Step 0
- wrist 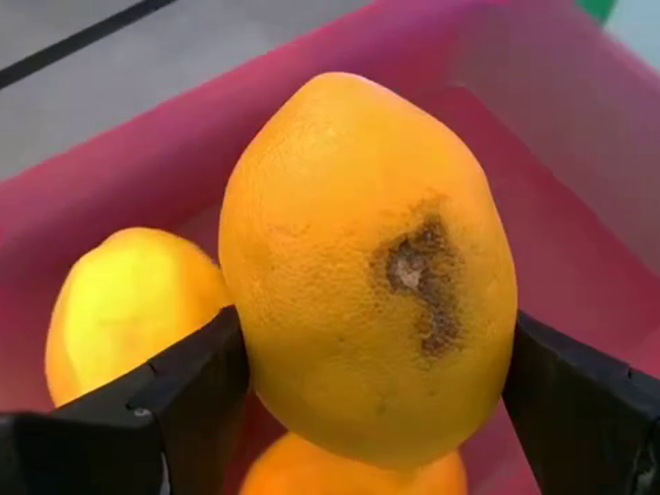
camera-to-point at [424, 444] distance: 9 centimetres
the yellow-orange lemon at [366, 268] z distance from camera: 8 centimetres
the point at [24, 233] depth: 16 centimetres
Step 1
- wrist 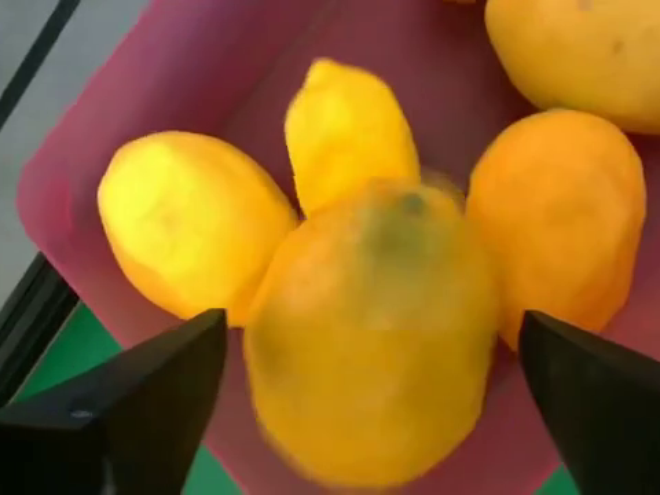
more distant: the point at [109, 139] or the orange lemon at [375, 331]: The point at [109, 139]
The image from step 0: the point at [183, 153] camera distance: 18 centimetres
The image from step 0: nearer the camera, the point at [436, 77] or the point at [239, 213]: The point at [239, 213]
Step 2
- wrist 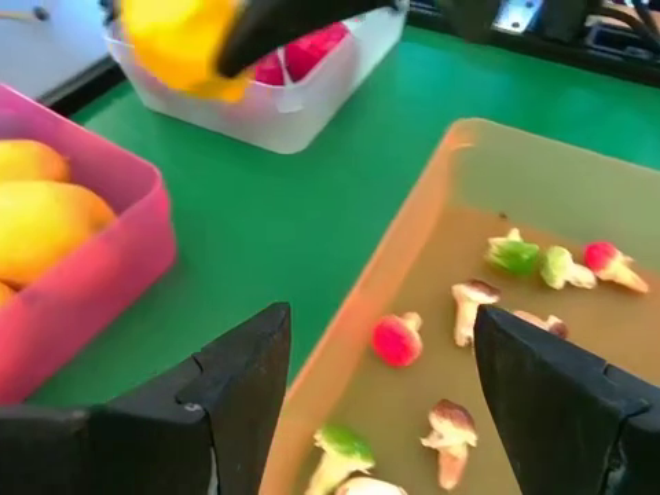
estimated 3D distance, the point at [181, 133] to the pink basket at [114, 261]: 18 centimetres
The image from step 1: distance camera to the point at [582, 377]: 8 centimetres
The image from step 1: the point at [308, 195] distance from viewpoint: 14 centimetres
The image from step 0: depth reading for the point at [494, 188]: 22 centimetres
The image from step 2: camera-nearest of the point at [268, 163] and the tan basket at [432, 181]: The tan basket at [432, 181]
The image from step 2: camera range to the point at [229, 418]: 7 centimetres
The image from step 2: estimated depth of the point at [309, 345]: 26 centimetres
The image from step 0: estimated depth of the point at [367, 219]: 8 centimetres
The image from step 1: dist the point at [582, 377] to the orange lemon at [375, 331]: 4 centimetres
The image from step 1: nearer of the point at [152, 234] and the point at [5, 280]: The point at [152, 234]
